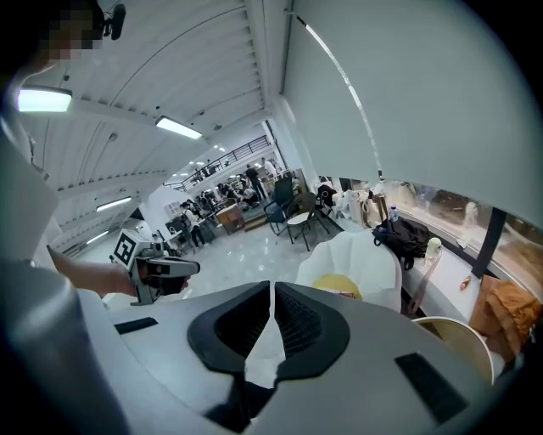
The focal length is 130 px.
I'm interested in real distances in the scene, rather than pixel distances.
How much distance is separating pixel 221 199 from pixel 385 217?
4.333m

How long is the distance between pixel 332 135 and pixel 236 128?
277.7 cm

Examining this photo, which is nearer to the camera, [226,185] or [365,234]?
[365,234]

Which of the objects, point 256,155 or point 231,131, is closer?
point 231,131

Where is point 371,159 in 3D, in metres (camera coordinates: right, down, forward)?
(0.801, -0.478, 0.840)

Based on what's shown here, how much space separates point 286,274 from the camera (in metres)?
1.473

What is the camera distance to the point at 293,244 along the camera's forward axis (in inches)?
77.73

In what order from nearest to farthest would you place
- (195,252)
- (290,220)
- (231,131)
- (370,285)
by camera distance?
(370,285) < (290,220) < (231,131) < (195,252)

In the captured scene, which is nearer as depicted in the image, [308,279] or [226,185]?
[308,279]

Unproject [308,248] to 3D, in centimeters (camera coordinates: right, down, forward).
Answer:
(48.1, 41.6, 167.4)

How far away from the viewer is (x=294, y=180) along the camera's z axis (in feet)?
9.027

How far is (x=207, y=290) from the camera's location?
1732mm

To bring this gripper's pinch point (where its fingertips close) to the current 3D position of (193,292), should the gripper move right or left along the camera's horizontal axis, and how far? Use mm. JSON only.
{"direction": "left", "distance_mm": 1345}

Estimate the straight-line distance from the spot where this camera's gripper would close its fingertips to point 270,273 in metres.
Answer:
1.649

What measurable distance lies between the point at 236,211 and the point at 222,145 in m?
2.388

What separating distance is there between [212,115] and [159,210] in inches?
145.42

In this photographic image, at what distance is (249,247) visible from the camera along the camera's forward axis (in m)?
2.478

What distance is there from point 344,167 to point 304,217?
82.1 cm

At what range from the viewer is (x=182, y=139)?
2397 mm

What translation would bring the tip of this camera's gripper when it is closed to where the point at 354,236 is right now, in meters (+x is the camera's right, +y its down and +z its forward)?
(0.608, 0.086, 0.743)

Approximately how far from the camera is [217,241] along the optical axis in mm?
3527

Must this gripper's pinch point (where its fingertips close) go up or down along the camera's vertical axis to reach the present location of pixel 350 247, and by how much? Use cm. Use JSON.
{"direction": "down", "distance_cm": 16.9}

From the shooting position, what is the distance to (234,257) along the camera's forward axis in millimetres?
2382

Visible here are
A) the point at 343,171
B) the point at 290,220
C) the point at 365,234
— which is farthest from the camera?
the point at 290,220

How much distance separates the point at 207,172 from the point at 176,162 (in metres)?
1.064

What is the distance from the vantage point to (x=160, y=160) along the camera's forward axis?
8.289ft

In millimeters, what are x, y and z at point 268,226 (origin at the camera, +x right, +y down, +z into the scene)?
(-105, 207, 3062)
